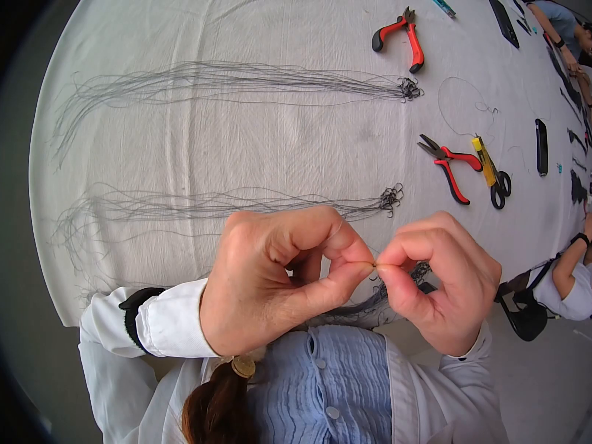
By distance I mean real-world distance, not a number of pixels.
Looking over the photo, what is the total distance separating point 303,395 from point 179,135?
25.5 centimetres

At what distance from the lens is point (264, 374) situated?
0.166 meters

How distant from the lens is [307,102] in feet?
0.672

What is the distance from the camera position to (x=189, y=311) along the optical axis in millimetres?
119

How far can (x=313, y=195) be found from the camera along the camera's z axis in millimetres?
227

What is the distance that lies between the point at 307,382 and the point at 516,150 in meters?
0.495

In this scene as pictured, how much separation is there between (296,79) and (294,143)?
6.9 cm

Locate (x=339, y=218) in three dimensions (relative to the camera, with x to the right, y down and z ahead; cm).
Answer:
(2.1, -0.2, 11.0)

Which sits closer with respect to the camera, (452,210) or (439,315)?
(439,315)

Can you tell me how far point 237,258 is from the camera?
97 millimetres

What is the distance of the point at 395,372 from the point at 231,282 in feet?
0.573

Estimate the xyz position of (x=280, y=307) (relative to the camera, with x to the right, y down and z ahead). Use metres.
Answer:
(-0.009, 0.043, 0.109)

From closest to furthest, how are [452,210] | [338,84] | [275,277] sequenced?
1. [275,277]
2. [338,84]
3. [452,210]

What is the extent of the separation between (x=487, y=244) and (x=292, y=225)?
376mm

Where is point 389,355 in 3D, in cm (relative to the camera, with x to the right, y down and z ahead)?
(9.1, 13.8, 19.0)

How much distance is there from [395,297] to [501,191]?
0.335 m

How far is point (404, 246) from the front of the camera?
4.16 inches

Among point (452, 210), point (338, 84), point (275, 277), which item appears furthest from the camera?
point (452, 210)

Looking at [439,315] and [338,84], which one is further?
[338,84]

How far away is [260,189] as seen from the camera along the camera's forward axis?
0.716 ft

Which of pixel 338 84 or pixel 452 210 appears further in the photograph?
pixel 452 210

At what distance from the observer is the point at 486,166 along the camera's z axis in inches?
9.79

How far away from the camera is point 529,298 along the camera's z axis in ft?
2.007
